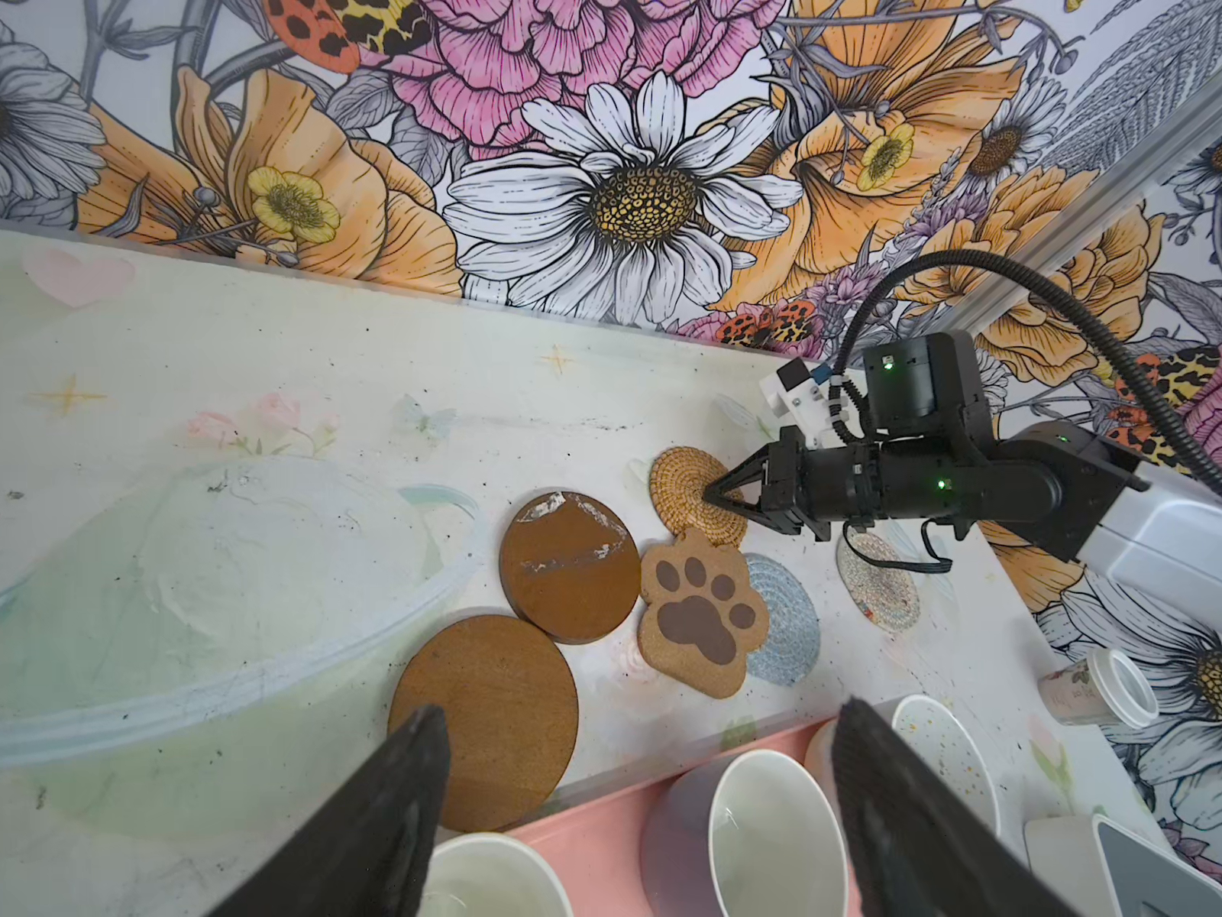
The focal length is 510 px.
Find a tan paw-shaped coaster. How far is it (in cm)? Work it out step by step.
Position in the image: (706, 619)
Endpoints: (641, 580), (762, 644)
Apparent size = √((762 - 641)² + (644 - 580)²) = 137 px
Actual size ≈ 11.4 cm
Depth = focal length × actual size / apparent size = 510 × 11.4 / 137 = 42.4 cm
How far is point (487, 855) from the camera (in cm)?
20.8
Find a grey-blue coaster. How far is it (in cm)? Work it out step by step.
Position in the image: (782, 660)
Endpoints: (781, 565), (784, 685)
Apparent size = √((784 - 781)² + (685 - 565)²) = 120 px
Actual size ≈ 10.2 cm
Depth = focal length × actual size / apparent size = 510 × 10.2 / 120 = 43.4 cm
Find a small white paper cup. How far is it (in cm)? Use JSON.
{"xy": [1098, 692], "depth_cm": 52.4}
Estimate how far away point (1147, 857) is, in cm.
43.1
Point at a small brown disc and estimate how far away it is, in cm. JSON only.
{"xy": [487, 670], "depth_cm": 31.7}
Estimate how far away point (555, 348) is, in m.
0.515
